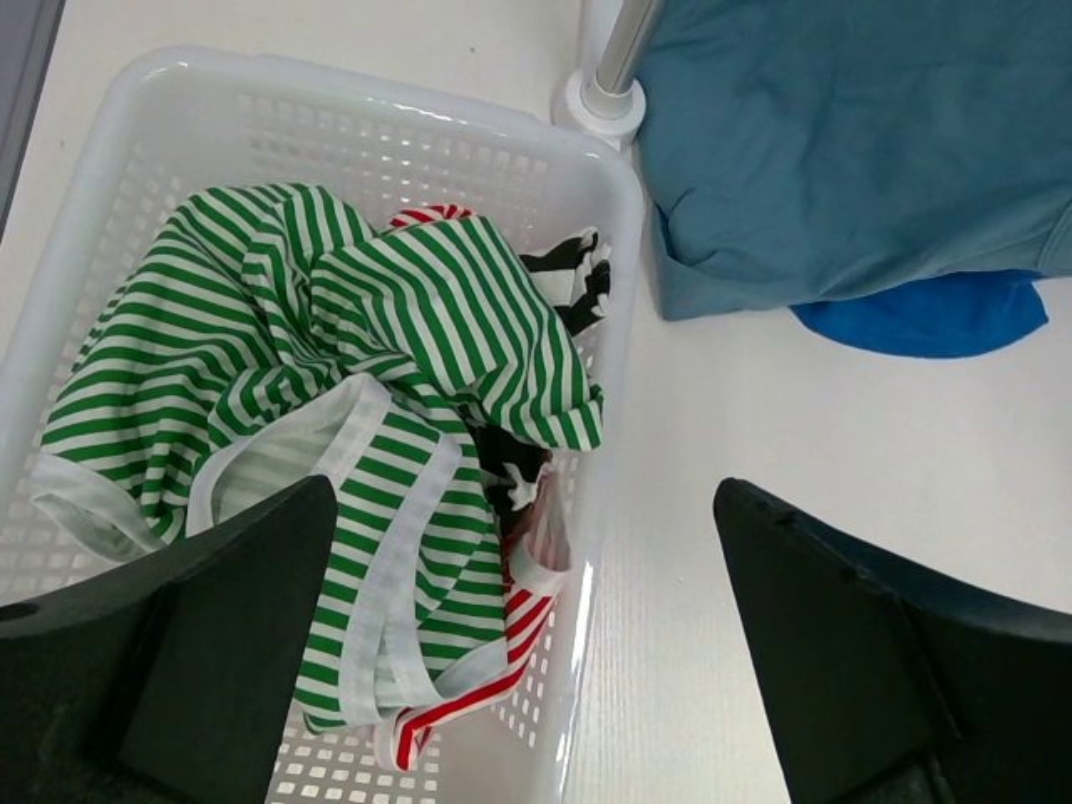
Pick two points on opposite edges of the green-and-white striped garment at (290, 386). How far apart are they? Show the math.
Physical size ≈ 20.0 cm
Edge pixels: (141, 266), (500, 555)
Size in the image = √((500 - 141)² + (555 - 266)²) = 461 px
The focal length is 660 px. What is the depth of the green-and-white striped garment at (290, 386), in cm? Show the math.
Distance = focal length · physical size / size in the image = 660 · 20.0 / 461 = 28.6 cm
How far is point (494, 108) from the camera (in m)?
0.334
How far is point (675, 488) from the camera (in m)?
0.412
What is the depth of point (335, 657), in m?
0.228
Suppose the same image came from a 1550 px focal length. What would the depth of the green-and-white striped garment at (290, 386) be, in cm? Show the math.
Distance = focal length · physical size / size in the image = 1550 · 20.0 / 461 = 67.2 cm
